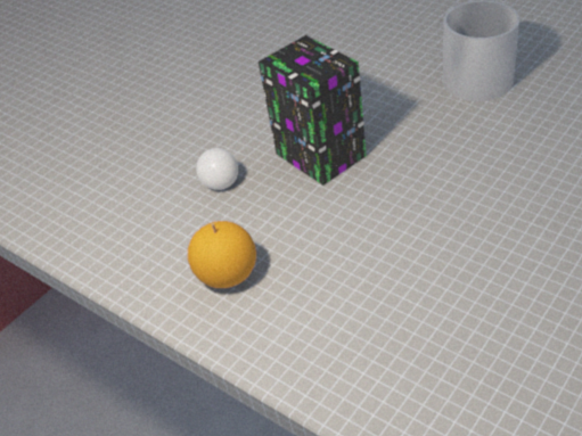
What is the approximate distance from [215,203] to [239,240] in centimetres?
12.6

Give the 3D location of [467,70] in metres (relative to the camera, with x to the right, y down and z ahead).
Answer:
(0.195, -0.164, 0.808)

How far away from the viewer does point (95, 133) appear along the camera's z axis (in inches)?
34.77

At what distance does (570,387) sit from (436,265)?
0.164 m

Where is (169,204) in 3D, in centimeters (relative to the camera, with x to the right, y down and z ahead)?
(-12.6, -1.4, 77.5)

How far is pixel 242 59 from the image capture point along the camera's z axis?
95.9cm

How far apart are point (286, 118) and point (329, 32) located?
11.04 inches

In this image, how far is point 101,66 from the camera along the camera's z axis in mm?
990

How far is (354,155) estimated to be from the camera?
2.532ft

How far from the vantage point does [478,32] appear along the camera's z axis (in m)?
0.858

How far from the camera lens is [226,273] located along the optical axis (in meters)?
0.645

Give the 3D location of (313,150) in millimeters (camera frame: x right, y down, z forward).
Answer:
(23, -67, 737)

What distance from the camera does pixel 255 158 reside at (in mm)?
810

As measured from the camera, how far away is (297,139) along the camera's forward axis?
75.0cm

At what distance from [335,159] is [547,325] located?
274 millimetres

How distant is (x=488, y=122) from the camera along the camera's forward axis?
802 mm
